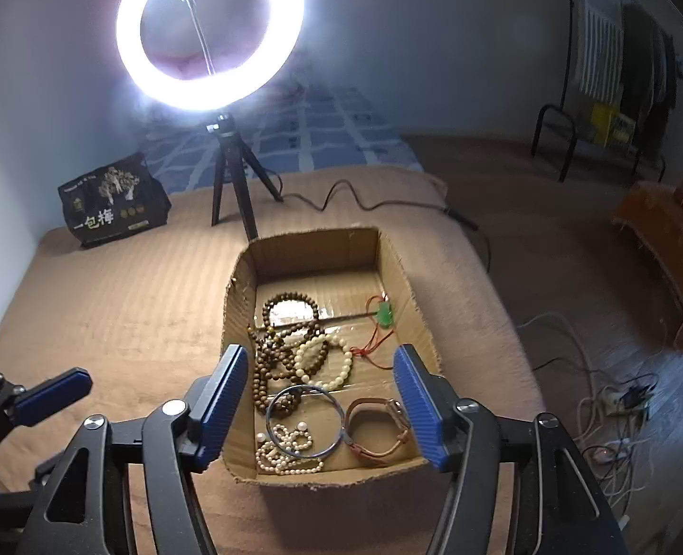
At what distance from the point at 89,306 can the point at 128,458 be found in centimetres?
45.9

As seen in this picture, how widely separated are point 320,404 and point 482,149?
1706 millimetres

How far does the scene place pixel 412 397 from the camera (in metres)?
0.094

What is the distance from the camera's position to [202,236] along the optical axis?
452 mm

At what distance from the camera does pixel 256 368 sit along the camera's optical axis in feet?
0.913

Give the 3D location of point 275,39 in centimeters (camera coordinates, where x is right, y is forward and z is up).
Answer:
(-7.0, 24.7, 27.3)

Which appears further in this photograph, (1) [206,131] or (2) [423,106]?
(2) [423,106]

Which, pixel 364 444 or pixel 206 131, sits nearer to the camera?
pixel 364 444

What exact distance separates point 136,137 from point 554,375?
1672mm

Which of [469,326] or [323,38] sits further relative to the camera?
[323,38]

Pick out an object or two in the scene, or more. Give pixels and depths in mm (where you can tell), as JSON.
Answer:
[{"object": "black bag", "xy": [111, 200], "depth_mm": 421}, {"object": "cardboard box", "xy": [238, 310], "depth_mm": 293}, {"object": "bed", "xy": [109, 319], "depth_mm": 333}, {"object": "pearl strand", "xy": [287, 452]}]

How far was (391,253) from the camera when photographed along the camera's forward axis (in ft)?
1.039

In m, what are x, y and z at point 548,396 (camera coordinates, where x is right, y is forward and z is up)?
(0.508, 0.536, -0.286)

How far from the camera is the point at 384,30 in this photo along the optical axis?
3.648 feet

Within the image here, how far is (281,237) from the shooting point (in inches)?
13.22

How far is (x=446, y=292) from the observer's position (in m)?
0.356

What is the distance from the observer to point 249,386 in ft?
0.861

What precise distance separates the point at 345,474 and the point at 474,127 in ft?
6.374
